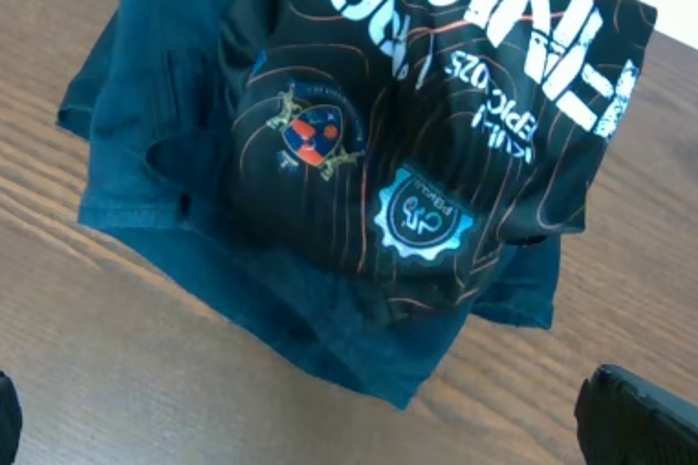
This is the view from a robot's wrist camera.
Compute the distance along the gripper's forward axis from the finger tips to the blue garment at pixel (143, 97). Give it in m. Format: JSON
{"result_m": 0.22}

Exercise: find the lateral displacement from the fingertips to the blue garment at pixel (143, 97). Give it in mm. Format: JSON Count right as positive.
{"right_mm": -80}

